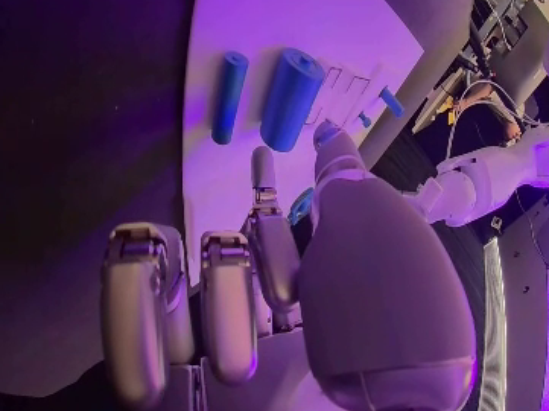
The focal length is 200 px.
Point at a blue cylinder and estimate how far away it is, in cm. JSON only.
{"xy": [298, 78], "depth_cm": 11.9}
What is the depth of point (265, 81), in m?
0.137
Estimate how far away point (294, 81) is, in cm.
12.1
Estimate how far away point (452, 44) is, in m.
0.395
